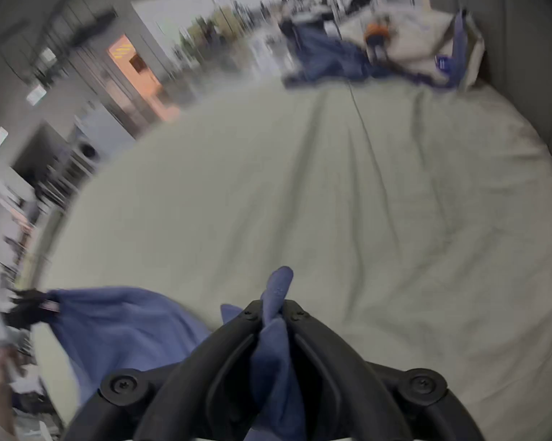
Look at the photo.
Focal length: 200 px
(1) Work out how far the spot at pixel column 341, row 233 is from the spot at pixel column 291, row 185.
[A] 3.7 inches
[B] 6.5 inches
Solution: A
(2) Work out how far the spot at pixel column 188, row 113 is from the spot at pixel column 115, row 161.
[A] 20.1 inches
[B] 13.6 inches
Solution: A
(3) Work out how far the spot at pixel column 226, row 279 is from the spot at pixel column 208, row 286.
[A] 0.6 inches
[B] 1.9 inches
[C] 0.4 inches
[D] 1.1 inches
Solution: D
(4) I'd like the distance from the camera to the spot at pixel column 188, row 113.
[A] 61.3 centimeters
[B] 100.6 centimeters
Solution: A
